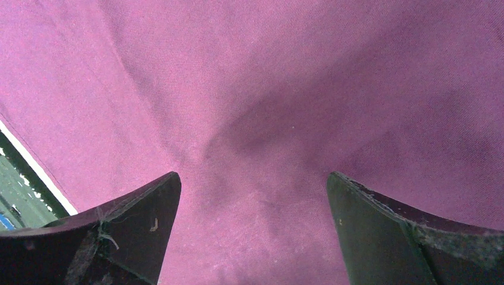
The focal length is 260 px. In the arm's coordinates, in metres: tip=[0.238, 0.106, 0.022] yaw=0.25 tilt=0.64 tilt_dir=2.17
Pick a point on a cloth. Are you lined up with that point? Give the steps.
Cloth: pixel (254, 94)
Where the gripper would land, going straight down: (260, 166)
Offset right in the image ≈ -0.004 m
Offset up in the image ≈ 0.046 m
Image right, in the arm's axes = (cos(yaw), sin(yaw)) = (cos(0.25), sin(0.25)) = (0.969, 0.247)
Image up, in the arm's axes = (-sin(yaw), cos(yaw)) = (-0.247, 0.969)
Move = offset right × image right + offset up × image up = -0.004 × (0.969, 0.247) + 0.046 × (-0.247, 0.969) = (-0.015, 0.044) m
Target = tip + move = (0.238, 0.106) + (-0.015, 0.044) = (0.223, 0.150) m
Distance to move = √((-0.015)² + 0.044²) = 0.046 m
Lined up (within 0.02 m)? 0.046 ≥ 0.02, so no
